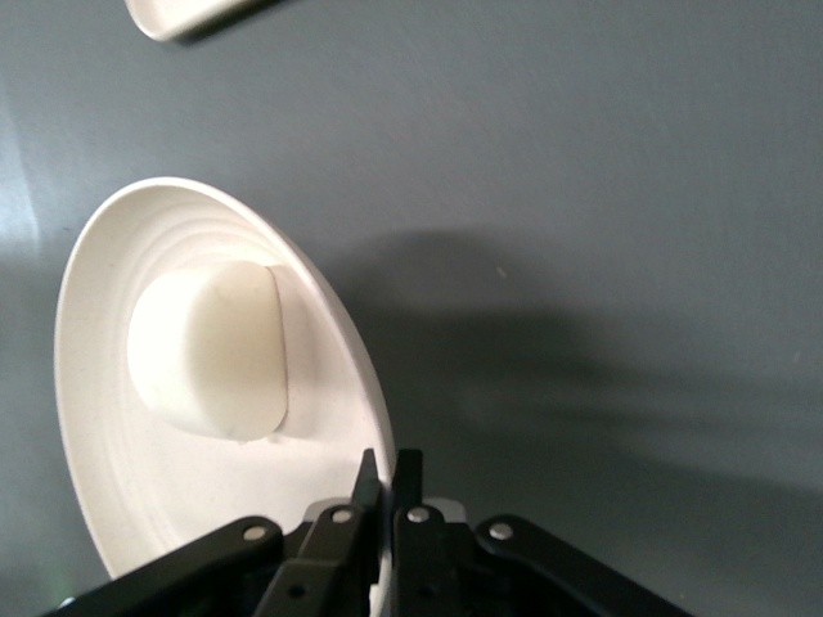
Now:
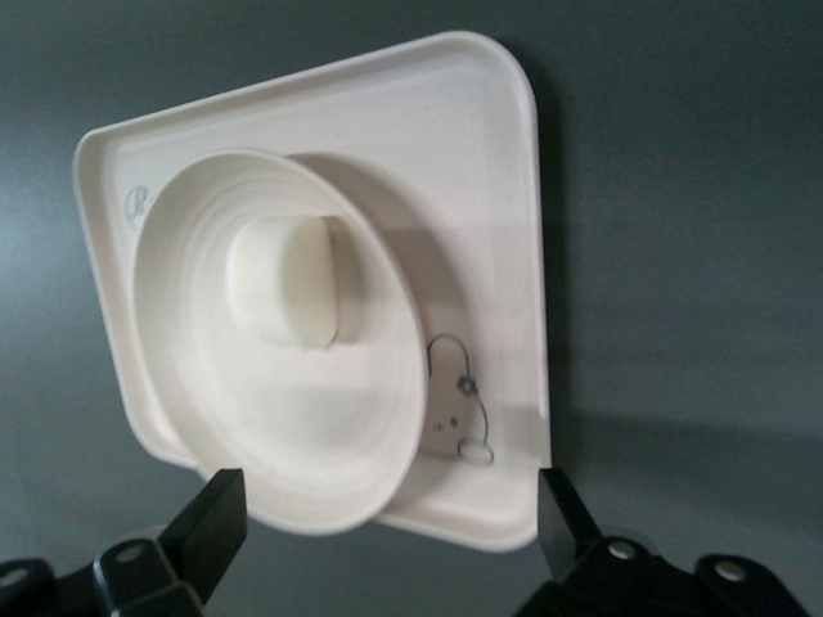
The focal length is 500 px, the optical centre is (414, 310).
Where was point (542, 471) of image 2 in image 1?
on the gripper
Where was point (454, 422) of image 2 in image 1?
out of view
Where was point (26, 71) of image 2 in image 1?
out of view
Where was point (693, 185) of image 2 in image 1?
out of view
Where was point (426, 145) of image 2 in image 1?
out of view
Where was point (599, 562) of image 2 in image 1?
on the gripper
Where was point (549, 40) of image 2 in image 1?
out of view
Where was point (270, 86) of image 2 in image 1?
out of view
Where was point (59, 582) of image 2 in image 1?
on the gripper
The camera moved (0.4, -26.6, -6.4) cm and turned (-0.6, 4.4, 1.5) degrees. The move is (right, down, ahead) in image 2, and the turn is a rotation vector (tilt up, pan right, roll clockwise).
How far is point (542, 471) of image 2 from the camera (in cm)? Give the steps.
Same point in image 1: it moves with the camera, so can't triangulate
Depth by eye ≈ 14.5 cm
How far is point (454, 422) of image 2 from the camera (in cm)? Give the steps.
Same point in image 1: out of view, so can't triangulate
Depth by eye ≈ 23.2 cm
